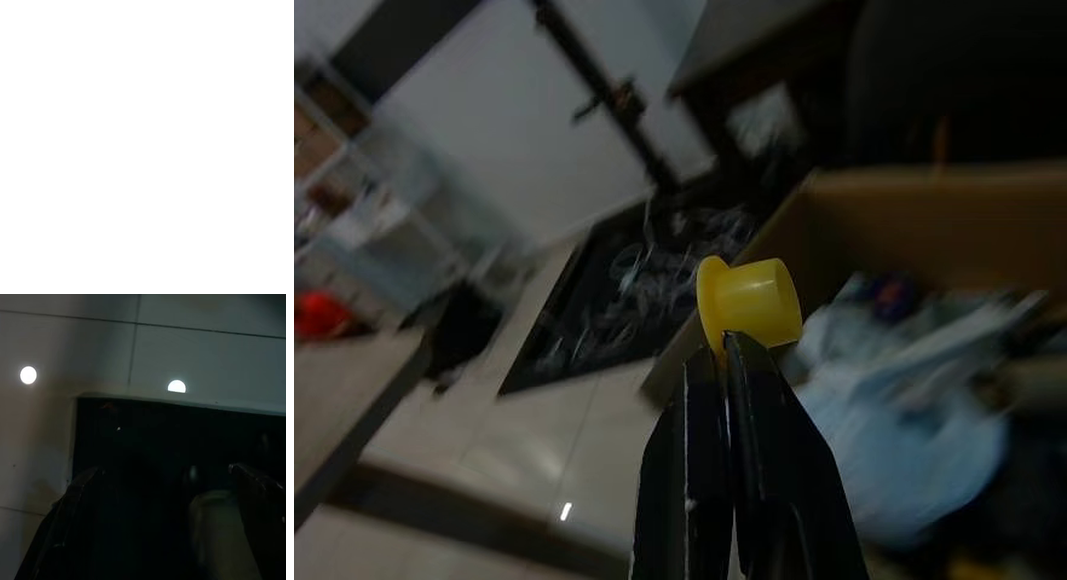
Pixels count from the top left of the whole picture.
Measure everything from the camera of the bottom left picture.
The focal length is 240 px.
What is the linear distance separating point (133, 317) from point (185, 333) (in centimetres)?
14.2

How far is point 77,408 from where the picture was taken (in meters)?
0.648

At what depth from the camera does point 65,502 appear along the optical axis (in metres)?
0.081

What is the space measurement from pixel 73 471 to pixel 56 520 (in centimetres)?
60.2

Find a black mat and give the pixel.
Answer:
[189, 437]

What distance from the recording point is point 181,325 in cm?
63.6

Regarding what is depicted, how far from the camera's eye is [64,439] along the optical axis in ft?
2.160

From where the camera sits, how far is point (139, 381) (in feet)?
2.116

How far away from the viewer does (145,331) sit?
64.1 centimetres

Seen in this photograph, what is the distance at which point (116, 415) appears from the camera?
0.646 m

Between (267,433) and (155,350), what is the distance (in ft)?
1.183

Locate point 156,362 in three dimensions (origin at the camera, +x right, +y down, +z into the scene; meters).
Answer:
(0.037, -0.196, 0.641)

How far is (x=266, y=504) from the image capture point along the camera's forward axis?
8.2cm

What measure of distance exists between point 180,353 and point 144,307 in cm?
15.7

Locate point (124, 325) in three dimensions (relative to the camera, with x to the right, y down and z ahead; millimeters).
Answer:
(-50, -297, 645)
